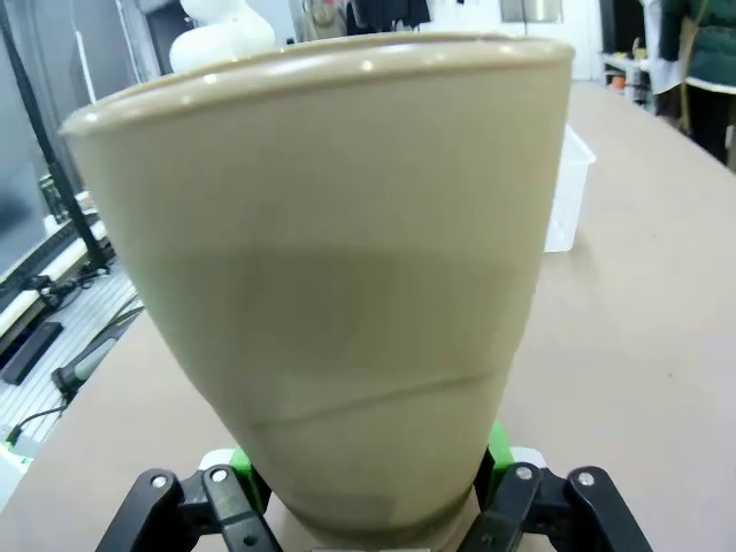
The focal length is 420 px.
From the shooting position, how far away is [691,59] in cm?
108.1

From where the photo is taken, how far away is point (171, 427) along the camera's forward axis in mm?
209

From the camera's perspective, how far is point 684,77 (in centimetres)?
117.4

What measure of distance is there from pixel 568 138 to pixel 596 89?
0.676 meters

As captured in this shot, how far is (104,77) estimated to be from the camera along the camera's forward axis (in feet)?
7.933

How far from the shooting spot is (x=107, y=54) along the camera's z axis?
2404 mm

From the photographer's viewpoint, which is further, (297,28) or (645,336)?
(297,28)

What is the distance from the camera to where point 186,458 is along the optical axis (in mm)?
190

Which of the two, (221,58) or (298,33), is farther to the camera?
(298,33)

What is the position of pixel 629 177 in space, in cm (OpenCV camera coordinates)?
(26.5, -11.5, 35.8)

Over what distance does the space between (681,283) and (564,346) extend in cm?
11.0

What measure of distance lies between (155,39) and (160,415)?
15.651 feet

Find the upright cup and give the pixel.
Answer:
(335, 288)

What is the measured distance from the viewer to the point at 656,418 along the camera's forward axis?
15.6cm

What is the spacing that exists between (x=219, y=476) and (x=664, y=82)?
89.18 inches

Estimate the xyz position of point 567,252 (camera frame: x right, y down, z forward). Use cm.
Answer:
(14.2, -2.7, 27.5)

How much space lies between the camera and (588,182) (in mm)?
363

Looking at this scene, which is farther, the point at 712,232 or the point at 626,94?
the point at 626,94
